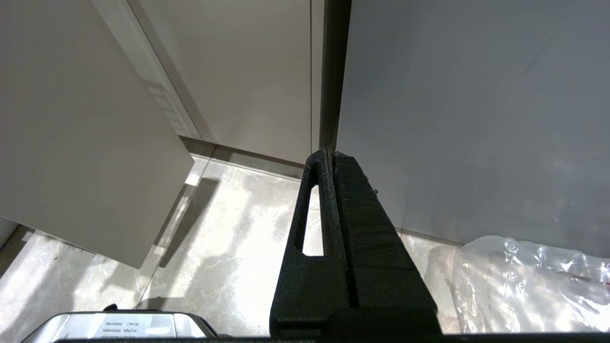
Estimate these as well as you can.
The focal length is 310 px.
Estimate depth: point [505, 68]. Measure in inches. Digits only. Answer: 13.5
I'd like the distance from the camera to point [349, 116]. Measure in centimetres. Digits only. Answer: 51.3
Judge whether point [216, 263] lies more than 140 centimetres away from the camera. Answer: no
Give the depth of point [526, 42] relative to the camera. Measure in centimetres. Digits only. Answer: 31.1
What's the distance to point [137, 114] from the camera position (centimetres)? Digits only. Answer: 58.8
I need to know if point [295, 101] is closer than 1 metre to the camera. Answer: yes
